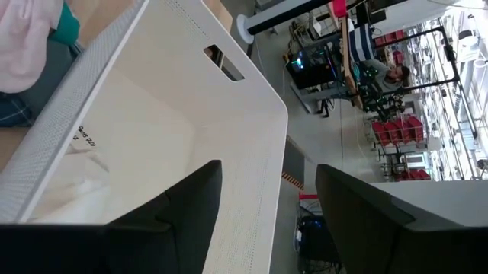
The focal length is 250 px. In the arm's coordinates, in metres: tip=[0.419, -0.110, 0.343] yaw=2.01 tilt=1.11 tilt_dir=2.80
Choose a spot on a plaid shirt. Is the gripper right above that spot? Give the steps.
Plaid shirt: at (16, 114)
Where the gripper would land: (29, 202)
Gap right in the picture ≈ -0.034 m
Gap up in the picture ≈ 0.099 m
Picture right, in the arm's axes = (cos(yaw), sin(yaw)) = (cos(2.01), sin(2.01)) = (-0.425, 0.905)
Picture up, in the arm's axes = (-sin(yaw), cos(yaw)) = (-0.905, -0.425)
Move = gap right · picture right + gap up · picture up = -0.034 · (-0.425, 0.905) + 0.099 · (-0.905, -0.425) = (-0.075, -0.073) m
New position = tip + move = (0.419, -0.110) + (-0.075, -0.073) = (0.344, -0.183) m
Distance to move = √((-0.075)² + (-0.073)²) = 0.105 m
Lined up (within 0.02 m)? 0.105 ≥ 0.02, so no
